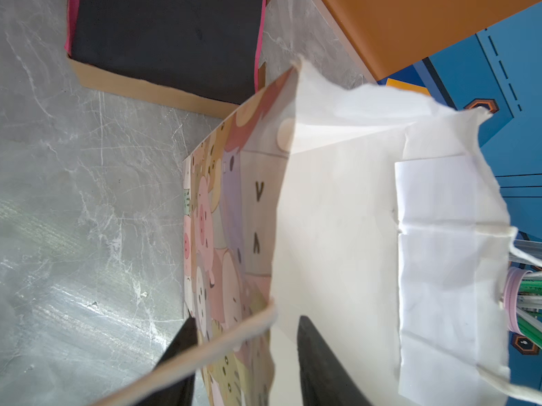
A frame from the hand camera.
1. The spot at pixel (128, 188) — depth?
approximately 26.7 cm
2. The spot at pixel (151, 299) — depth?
approximately 28.5 cm
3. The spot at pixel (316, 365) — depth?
approximately 7.5 cm
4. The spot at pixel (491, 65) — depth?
approximately 40.3 cm
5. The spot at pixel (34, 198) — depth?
approximately 22.3 cm
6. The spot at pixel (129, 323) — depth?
approximately 27.3 cm
